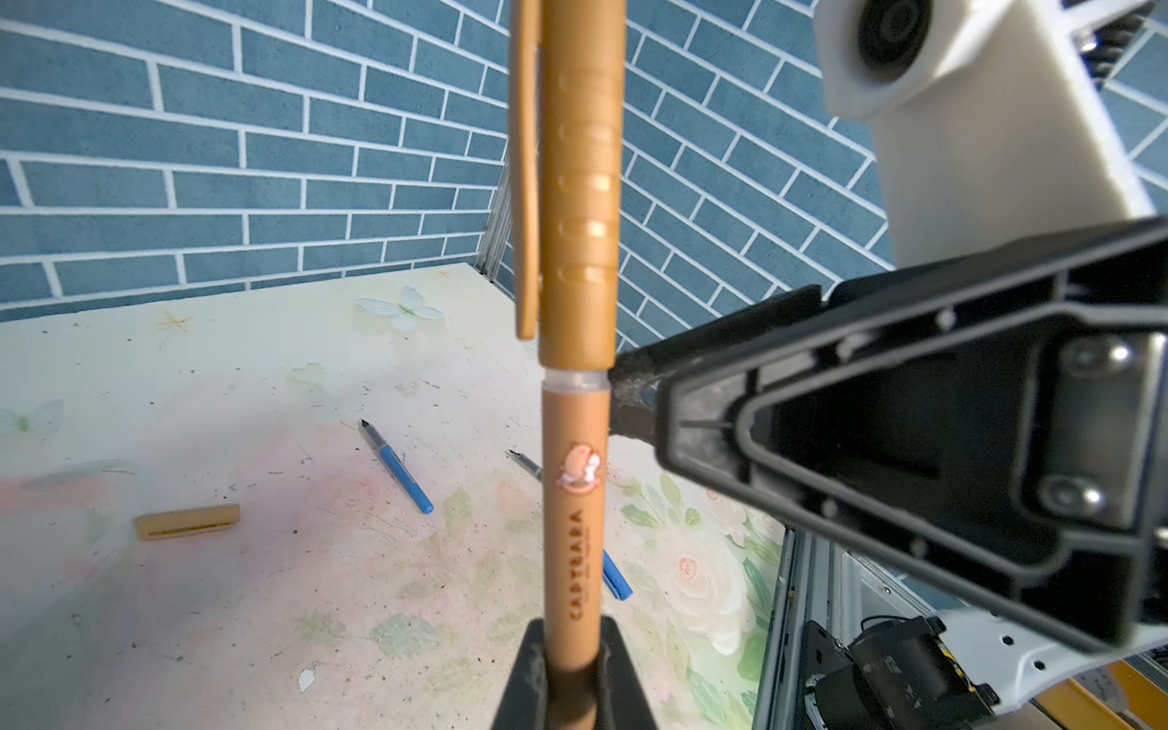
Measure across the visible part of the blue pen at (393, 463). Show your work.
Physical size ~ 12.2 cm
Endpoints: (361, 420), (430, 513)
Size in the image = sqrt((430 - 361)**2 + (513 - 420)**2) = 116 px
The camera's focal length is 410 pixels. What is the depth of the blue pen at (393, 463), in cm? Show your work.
Depth = focal length * physical size / size in the image = 410 * 12.2 / 116 = 43.1 cm
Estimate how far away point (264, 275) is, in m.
0.510
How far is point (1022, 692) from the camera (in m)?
0.305
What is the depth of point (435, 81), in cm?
53.3
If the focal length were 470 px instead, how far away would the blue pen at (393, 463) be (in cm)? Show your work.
Depth = focal length * physical size / size in the image = 470 * 12.2 / 116 = 49.4 cm
